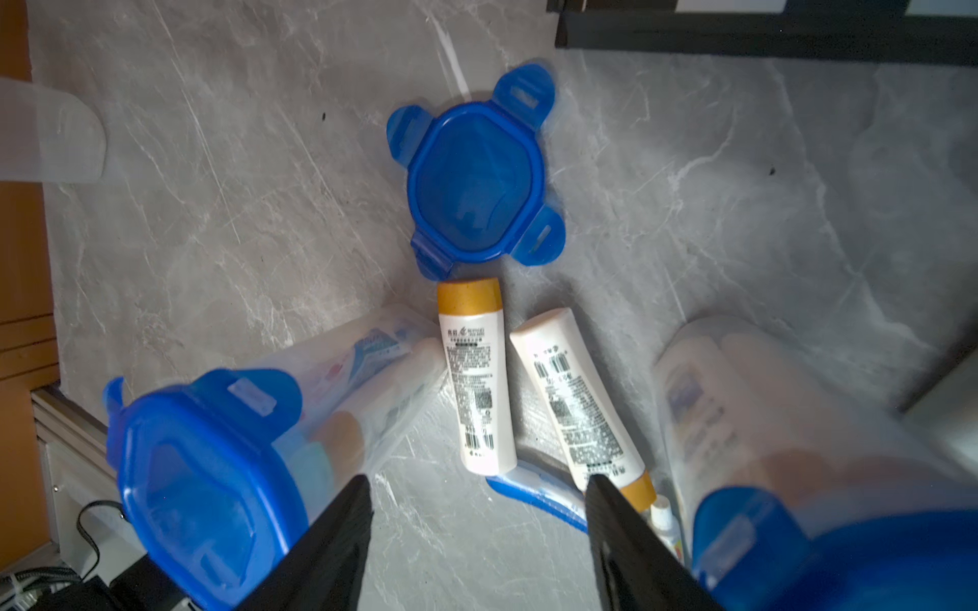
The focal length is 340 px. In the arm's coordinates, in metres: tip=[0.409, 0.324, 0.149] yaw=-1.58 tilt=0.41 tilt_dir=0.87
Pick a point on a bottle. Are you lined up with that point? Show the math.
Bottle: pixel (470, 300)
Spot straight below the gripper: (539, 357)
Gap right in the image ~ -0.043 m
Gap up in the image ~ 0.026 m
Image right, in the arm's axes = (cos(yaw), sin(yaw)) = (cos(-1.58), sin(-1.58)) = (-0.009, -1.000)
Image up, in the arm's axes = (-sin(yaw), cos(yaw)) = (1.000, -0.009)
Move = gap right * image right + gap up * image up = -0.043 * (-0.009, -1.000) + 0.026 * (1.000, -0.009) = (0.026, 0.043) m
Goal = tip + move = (0.409, 0.324) + (0.026, 0.043) = (0.435, 0.367) m
Distance to move = sqrt(0.026**2 + 0.043**2) = 0.050 m
Lined up (within 0.02 m)? 0.050 >= 0.02, so no
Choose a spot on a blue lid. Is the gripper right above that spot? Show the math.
Blue lid: pixel (470, 156)
Spot straight below the gripper: (539, 357)
Gap right in the image ~ -0.048 m
Gap up in the image ~ 0.104 m
Image right, in the arm's axes = (cos(yaw), sin(yaw)) = (cos(-1.58), sin(-1.58)) = (-0.009, -1.000)
Image up, in the arm's axes = (-sin(yaw), cos(yaw)) = (1.000, -0.009)
Move = gap right * image right + gap up * image up = -0.048 * (-0.009, -1.000) + 0.104 * (1.000, -0.009) = (0.104, 0.047) m
Goal = tip + move = (0.409, 0.324) + (0.104, 0.047) = (0.513, 0.371) m
Distance to move = sqrt(0.104**2 + 0.047**2) = 0.114 m
Lined up (within 0.02 m)? 0.114 >= 0.02, so no
